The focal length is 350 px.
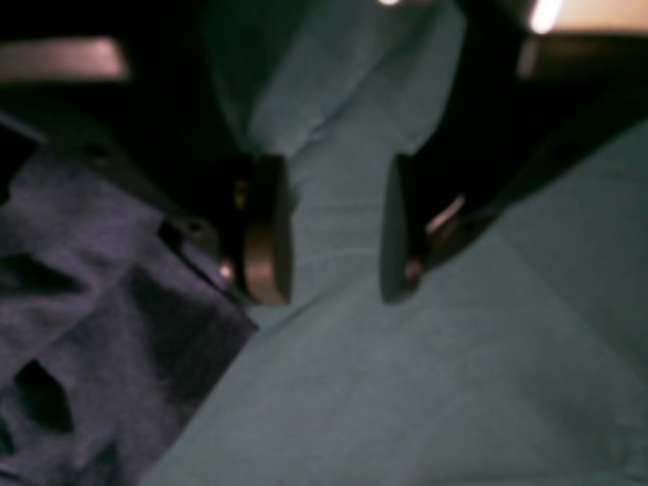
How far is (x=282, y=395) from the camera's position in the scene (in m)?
0.199

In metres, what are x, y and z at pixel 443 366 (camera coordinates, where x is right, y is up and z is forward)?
(0.066, -0.069, 0.194)

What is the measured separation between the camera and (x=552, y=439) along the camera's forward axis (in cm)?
19.6

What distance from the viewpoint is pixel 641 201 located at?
0.184 meters

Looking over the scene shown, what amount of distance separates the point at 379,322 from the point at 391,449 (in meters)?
0.070

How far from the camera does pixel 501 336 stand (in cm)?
19.2

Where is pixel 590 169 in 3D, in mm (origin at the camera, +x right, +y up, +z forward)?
(137, 38, 184)

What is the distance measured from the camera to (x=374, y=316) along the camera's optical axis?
0.634 feet

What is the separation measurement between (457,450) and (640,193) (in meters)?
0.167

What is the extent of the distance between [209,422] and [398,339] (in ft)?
0.376

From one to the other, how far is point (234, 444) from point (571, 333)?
0.193 metres

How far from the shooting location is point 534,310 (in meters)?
0.190

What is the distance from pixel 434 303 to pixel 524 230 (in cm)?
6.1

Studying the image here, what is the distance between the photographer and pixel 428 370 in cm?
19.5

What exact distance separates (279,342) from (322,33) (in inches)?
6.53

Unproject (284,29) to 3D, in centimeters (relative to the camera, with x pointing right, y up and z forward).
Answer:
(-2.0, 10.8, 18.0)

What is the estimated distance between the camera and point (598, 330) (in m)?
0.190

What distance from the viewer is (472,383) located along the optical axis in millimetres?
195
